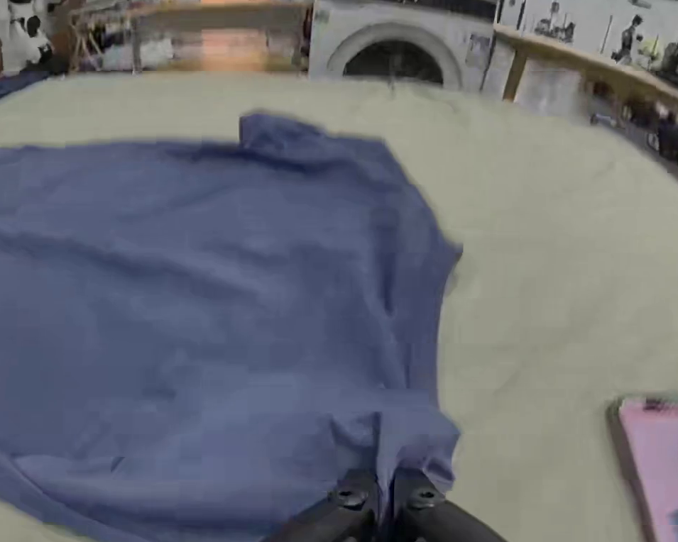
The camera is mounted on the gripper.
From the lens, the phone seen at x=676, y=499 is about 16.1 cm away.
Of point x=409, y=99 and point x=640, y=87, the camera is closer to point x=409, y=99.
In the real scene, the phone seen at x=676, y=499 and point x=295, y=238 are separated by 33.7 cm, point to point.
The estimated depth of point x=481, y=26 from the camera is 110.0 cm.
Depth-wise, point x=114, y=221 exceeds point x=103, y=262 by 4.7 cm.
